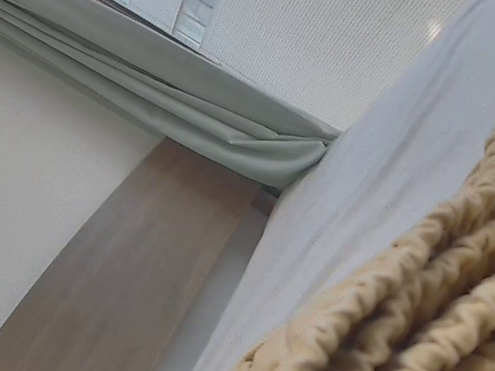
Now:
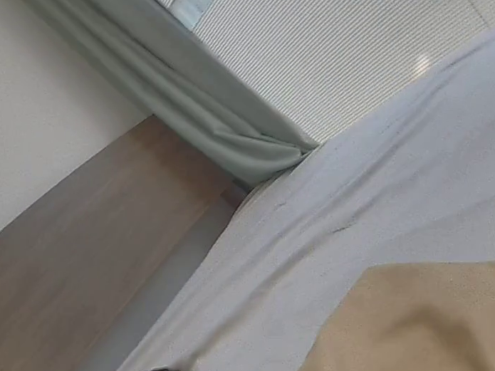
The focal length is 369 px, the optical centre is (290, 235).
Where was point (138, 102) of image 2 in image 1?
[149, 128]
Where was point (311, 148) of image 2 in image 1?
[334, 138]
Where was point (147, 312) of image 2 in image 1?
[195, 341]
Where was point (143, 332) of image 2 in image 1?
[193, 360]
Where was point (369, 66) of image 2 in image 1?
[378, 40]
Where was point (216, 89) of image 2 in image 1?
[224, 99]
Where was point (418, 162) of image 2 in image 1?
[453, 129]
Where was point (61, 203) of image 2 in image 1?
[90, 245]
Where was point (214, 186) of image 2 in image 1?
[242, 197]
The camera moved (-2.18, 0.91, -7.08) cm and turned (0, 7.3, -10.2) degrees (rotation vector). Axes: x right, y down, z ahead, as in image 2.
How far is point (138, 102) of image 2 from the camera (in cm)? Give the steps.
Same point in image 1: (149, 128)
Lens distortion: too large to triangulate
Depth ~ 122.9 cm
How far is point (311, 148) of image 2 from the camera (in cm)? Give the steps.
Same point in image 1: (334, 138)
Lens distortion: small
Corrected for the turn = (334, 138) rotated by (0, -7.3, 10.2) degrees = (303, 144)
Parallax in x = 303 - 311 = -8 px, too small to triangulate
Depth ~ 119.5 cm
